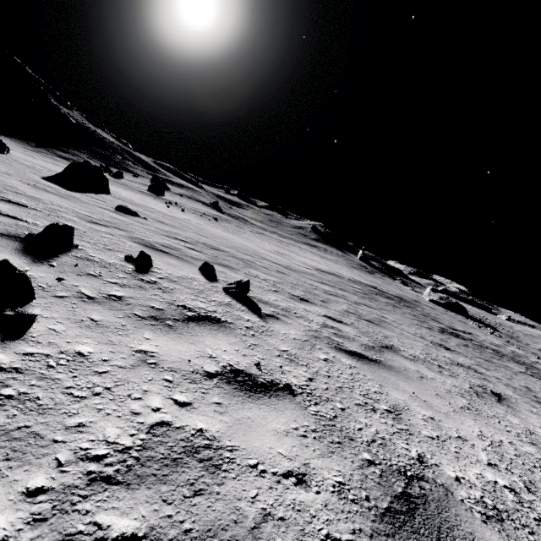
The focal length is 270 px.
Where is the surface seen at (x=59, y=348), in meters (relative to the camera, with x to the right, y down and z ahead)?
(-1.19, 0.44, 1.52)

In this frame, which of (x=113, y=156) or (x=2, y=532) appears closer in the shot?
(x=2, y=532)

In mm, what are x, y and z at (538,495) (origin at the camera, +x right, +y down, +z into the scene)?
(2050, 1726, 2072)

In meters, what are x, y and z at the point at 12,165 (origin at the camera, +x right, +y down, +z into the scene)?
(-8.95, -3.65, 9.38)

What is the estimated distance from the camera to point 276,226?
78062 millimetres

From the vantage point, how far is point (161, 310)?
8.55 ft

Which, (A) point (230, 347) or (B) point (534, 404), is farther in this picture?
(B) point (534, 404)

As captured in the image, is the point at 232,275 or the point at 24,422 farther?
the point at 232,275

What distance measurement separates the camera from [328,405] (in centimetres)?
213

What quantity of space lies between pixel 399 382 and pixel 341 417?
1841mm

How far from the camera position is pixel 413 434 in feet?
7.30

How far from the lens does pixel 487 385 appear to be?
222 inches

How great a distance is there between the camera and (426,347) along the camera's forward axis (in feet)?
23.9

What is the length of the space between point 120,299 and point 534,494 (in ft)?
12.2

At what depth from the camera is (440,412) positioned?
3021mm

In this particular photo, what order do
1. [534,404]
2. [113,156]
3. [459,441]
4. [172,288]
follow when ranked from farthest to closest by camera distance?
[113,156], [534,404], [172,288], [459,441]

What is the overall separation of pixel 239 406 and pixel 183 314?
1324 mm

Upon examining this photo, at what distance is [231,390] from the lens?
1.79 meters

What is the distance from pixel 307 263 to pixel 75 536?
21.0 meters

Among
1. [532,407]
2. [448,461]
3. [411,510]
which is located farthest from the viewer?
[532,407]

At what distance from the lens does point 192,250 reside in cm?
707

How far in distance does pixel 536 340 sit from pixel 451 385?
6032cm

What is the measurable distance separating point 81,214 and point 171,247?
191cm
